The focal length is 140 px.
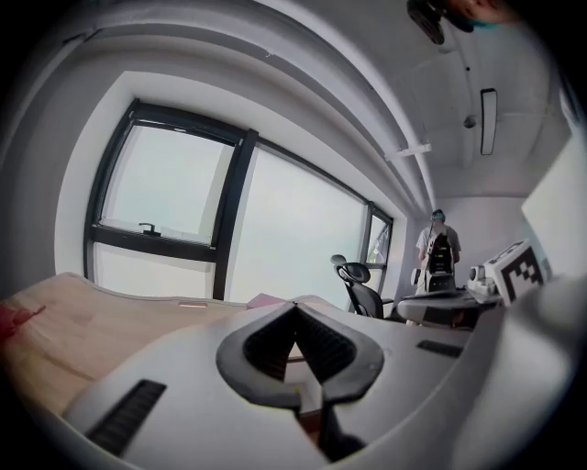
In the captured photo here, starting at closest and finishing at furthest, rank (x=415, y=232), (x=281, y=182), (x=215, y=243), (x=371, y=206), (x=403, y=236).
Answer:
(x=215, y=243), (x=281, y=182), (x=371, y=206), (x=403, y=236), (x=415, y=232)

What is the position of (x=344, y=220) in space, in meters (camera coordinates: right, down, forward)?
(0.609, -0.169, 1.573)

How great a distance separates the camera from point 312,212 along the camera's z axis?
1298 millimetres

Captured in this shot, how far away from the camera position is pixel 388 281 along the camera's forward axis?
215.7 cm

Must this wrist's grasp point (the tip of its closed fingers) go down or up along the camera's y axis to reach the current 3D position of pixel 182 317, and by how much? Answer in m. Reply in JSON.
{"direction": "down", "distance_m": 0.230}

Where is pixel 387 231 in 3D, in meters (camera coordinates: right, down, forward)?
(1.778, -0.062, 2.308)

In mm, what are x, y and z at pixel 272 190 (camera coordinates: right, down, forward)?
(-159, -355, 1065)

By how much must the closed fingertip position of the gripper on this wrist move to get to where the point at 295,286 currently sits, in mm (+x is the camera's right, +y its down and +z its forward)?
(20, 433, 1141)

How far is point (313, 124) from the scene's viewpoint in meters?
0.810

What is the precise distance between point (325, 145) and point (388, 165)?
0.878m

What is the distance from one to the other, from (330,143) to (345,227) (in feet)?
3.177

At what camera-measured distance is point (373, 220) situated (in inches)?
81.69

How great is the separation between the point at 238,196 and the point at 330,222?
970mm

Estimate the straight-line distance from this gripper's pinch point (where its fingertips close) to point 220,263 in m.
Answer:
0.845

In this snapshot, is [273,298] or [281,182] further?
[281,182]

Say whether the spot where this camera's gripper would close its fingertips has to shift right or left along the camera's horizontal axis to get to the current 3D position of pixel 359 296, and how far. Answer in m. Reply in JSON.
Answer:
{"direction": "right", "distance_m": 0.436}

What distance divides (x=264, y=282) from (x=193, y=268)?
543 mm

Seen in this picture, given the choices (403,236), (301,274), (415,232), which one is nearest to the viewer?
(301,274)

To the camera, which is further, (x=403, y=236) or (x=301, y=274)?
(x=403, y=236)

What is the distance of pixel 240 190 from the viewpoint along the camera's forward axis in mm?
841

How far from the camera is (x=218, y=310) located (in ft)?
1.559

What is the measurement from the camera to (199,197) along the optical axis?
2.582ft

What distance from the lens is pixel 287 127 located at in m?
0.776

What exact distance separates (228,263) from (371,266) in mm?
2052

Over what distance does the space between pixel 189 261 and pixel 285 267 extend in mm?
738

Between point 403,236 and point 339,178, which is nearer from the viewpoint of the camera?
point 339,178

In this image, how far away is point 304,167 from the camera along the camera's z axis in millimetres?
1185
